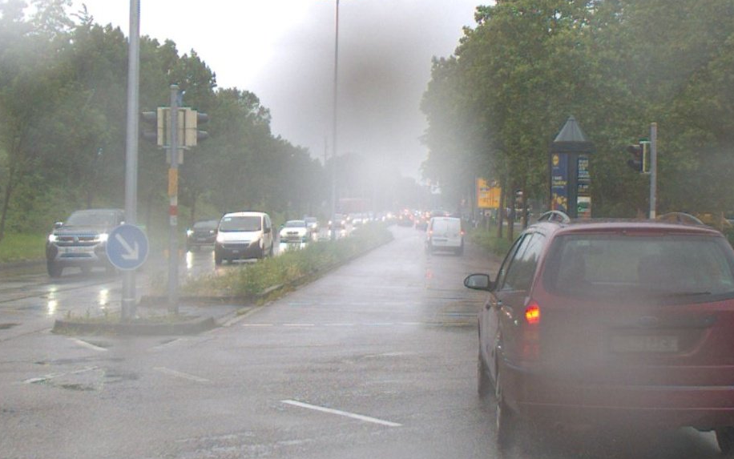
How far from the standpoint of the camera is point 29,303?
17111mm

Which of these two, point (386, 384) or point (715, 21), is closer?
point (386, 384)

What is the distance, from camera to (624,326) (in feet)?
23.9

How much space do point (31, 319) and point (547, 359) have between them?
11135mm

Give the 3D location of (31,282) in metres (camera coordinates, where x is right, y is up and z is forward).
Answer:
(-4.45, -0.67, 17.15)

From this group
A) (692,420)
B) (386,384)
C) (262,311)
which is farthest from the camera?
(262,311)

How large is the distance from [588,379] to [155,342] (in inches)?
425

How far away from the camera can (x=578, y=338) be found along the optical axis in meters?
7.35

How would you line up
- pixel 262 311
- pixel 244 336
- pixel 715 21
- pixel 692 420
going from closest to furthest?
pixel 692 420 → pixel 244 336 → pixel 262 311 → pixel 715 21

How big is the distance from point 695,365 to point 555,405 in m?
0.81

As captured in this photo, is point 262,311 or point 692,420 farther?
point 262,311

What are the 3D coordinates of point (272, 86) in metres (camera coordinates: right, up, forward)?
(-1.28, 1.86, 17.55)

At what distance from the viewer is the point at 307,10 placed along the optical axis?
1751 cm

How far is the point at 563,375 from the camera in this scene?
735 cm

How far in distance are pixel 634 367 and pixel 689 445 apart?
1.13m

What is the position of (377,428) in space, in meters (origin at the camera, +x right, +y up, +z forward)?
(0.07, -1.33, 9.15)

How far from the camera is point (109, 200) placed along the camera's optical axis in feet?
57.0

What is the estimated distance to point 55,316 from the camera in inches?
675

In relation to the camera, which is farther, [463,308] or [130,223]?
[130,223]

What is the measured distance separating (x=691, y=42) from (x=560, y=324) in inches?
1895

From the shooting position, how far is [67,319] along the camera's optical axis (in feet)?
56.1

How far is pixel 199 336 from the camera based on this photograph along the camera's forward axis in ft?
55.4

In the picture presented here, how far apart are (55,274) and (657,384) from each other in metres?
11.4
